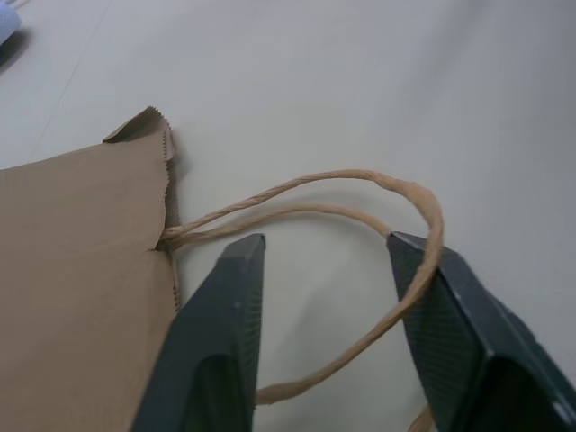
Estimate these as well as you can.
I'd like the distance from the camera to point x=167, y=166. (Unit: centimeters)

Somewhere near 18.4 cm.

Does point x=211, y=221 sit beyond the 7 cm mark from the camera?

yes

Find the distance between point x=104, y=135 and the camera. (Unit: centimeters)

The camera is 22.4 cm from point x=104, y=135.

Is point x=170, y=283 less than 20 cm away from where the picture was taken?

yes

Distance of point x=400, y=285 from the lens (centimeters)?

Roughly 8.7 cm from the viewpoint.

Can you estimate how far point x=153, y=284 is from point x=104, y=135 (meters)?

That's roughly 0.133 m.

